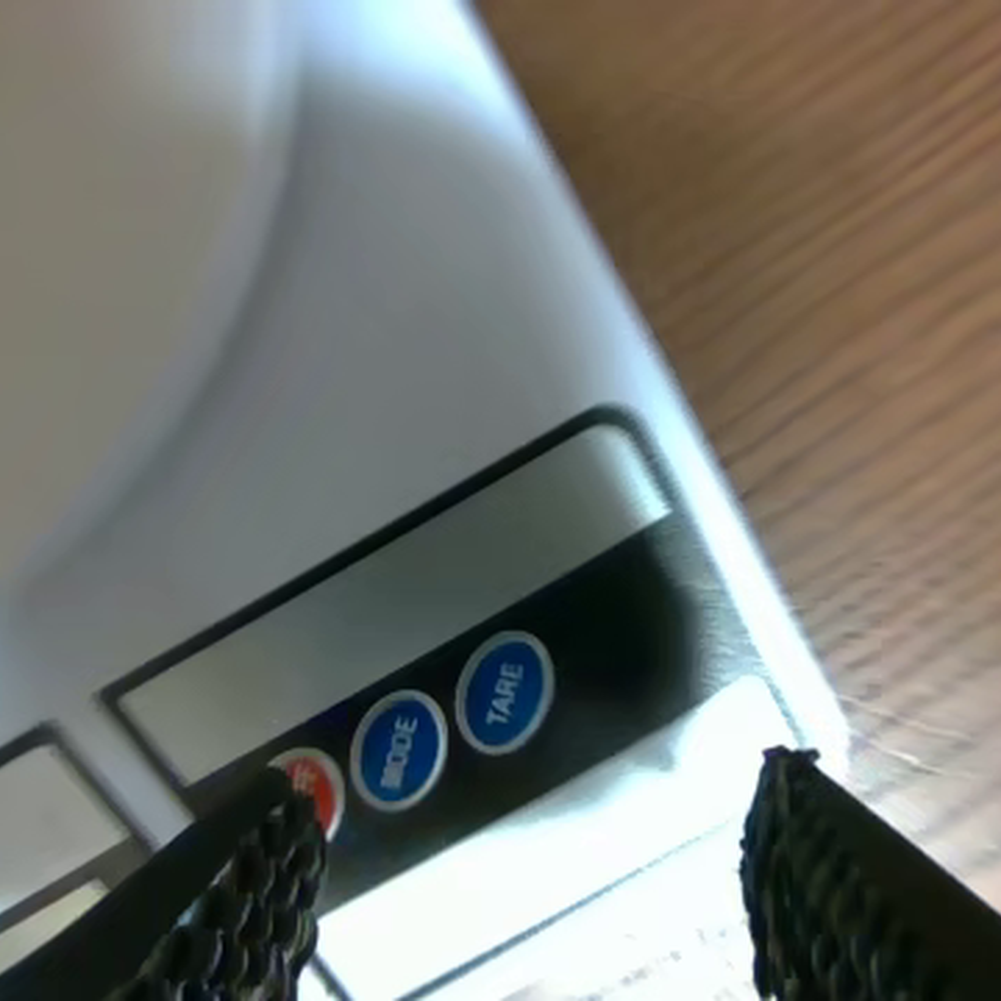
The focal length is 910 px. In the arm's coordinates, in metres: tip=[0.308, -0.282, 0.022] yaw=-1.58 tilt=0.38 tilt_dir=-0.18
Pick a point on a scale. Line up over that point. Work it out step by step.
Scale: at (418, 593)
Where the gripper would land: (515, 771)
Error right in the image ≈ -0.011 m
Error up in the image ≈ 0.023 m
Image right, in the arm's axes = (cos(yaw), sin(yaw)) = (cos(-1.58), sin(-1.58)) = (-0.009, -1.000)
Image up, in the arm's axes = (-sin(yaw), cos(yaw)) = (1.000, -0.009)
Move = error right · image right + error up · image up = -0.011 · (-0.009, -1.000) + 0.023 · (1.000, -0.009) = (0.023, 0.011) m
Goal = tip + move = (0.308, -0.282) + (0.023, 0.011) = (0.331, -0.271) m
Distance to move = √(0.023² + 0.011²) = 0.025 m
Lined up before the move (within 0.02 m)? 0.025 ≥ 0.02, so no
